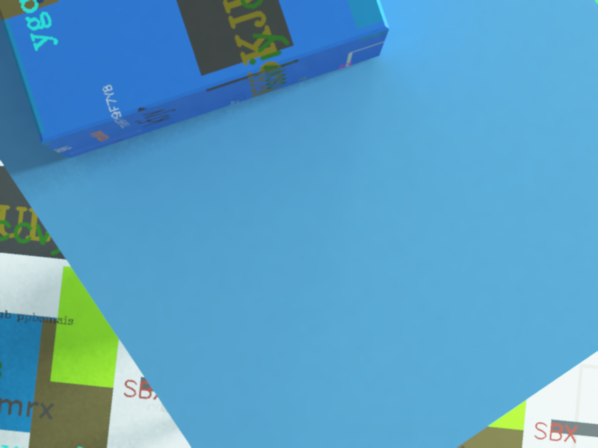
In this picture, how far from the camera is pixel (393, 263) in centimeters?
31.7 cm.

Is pixel (285, 204) located more distant from the camera compared to pixel (484, 433)? Answer yes or no.
No.

Looking at this photo, what's the depth of pixel (40, 71) in centimeters?
28.2 cm.

camera to pixel (516, 272) distance pls
Answer in centimeters.
31.7 cm.

the depth at pixel (528, 33) in centimeters?
32.0 cm.

Checking: how far is pixel (250, 142) from my camera right now in centimeters?
31.8 cm.

Not the pixel distance, the real one: how far is pixel (393, 263) from pixel (285, 204) in centimeters?
3.3 cm.

